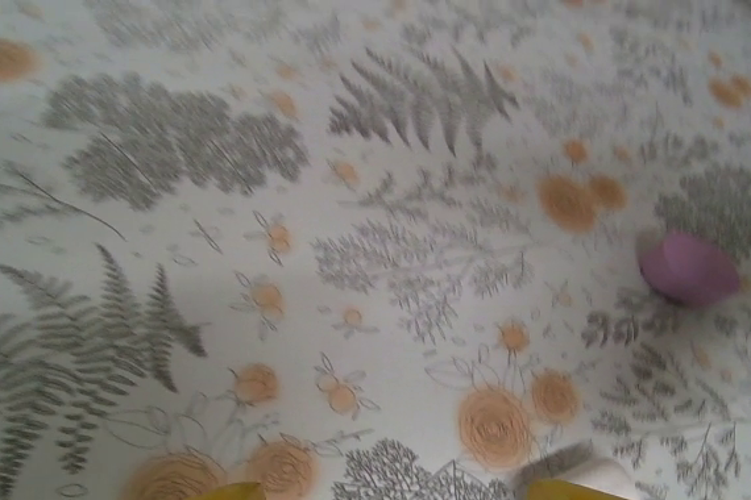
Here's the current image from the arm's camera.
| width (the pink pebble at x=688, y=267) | 4.4 cm |
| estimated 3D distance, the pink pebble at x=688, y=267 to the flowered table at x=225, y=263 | 27.4 cm |
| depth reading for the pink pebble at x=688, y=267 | 31.7 cm |
